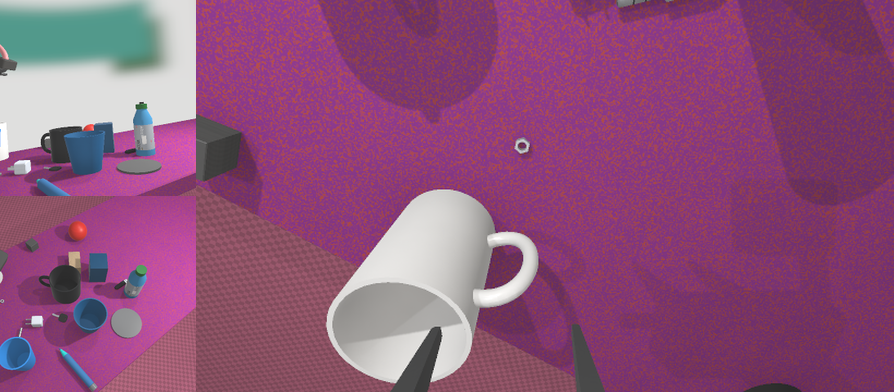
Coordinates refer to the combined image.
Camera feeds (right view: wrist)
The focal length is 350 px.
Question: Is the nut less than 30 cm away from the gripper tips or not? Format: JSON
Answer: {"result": true}

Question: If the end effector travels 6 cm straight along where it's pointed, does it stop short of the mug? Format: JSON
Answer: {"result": true}

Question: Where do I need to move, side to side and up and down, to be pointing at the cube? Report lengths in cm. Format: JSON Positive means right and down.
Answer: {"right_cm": -20.5, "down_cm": -0.5}

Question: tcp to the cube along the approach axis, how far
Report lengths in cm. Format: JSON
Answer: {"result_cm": 15.6}

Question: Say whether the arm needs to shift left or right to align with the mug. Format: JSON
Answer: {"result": "left"}

